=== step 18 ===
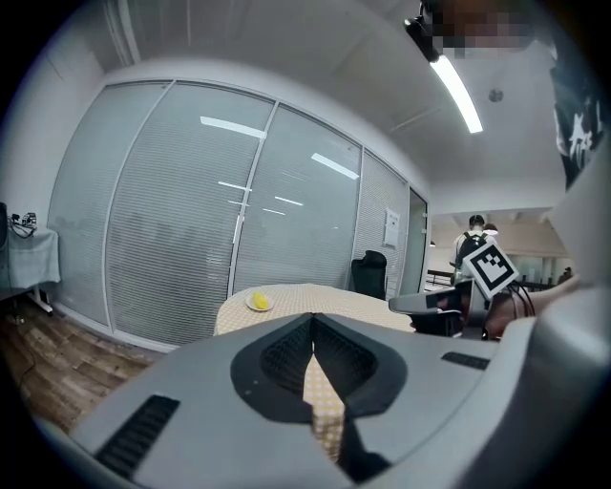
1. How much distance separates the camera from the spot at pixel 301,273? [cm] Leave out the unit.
120.8
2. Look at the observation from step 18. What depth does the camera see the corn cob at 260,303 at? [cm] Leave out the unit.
55.6
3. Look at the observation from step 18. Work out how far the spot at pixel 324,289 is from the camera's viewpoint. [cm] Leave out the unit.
103.8
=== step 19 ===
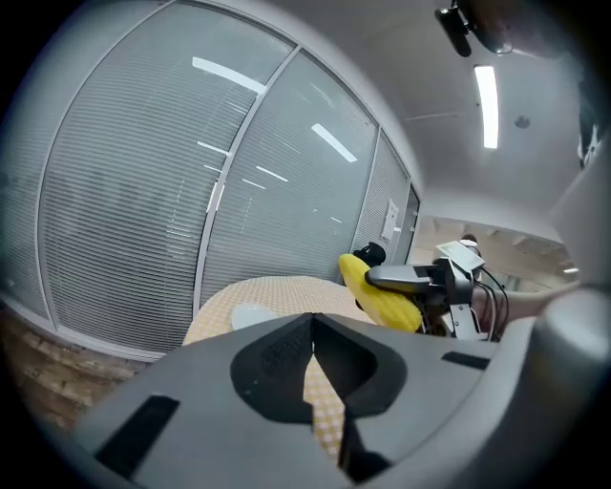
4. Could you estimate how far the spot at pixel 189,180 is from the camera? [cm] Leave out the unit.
51.2
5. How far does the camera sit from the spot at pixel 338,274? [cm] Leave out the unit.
125.2
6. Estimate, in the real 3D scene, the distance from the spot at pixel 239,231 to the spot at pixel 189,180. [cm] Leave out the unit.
34.5
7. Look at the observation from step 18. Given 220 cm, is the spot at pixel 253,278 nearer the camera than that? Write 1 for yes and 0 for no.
1
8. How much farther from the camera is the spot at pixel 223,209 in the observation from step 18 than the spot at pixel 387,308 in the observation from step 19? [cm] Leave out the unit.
77.8
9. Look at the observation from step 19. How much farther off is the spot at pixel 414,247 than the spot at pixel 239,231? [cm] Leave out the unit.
185.1
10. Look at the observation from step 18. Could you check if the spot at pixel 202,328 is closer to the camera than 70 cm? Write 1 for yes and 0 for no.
0
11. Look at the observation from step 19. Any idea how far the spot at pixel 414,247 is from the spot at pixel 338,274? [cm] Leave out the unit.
233.1
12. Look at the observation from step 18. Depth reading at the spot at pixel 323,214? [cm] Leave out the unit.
128.3
